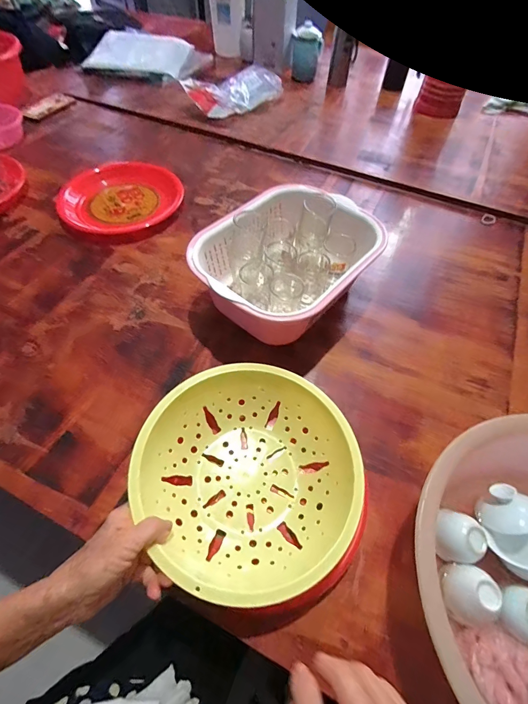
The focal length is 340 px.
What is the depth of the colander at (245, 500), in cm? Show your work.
Endpoints: (245, 363), (245, 609)
Actual size ≈ 29.1 cm
Size in the image = 609 − 363 = 246 px
Distance from the camera = focal length × actual size ÷ size in the image = 340 × 29.1 ÷ 246 = 40.2 cm
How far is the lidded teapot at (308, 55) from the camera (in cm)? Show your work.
Endpoints: (310, 20), (300, 83)
Actual size ≈ 21.0 cm
Size in the image = √((310 − 300)² + (83 − 20)²) = 64 px
Distance from the camera = focal length × actual size ÷ size in the image = 340 × 21.0 ÷ 64 = 111.6 cm
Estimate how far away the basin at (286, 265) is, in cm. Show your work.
Endpoints: (223, 315), (343, 195)
Actual size ≈ 27.7 cm
Size in the image = √((343 − 223)² + (315 − 195)²) = 170 px
Distance from the camera = focal length × actual size ÷ size in the image = 340 × 27.7 ÷ 170 = 55.4 cm
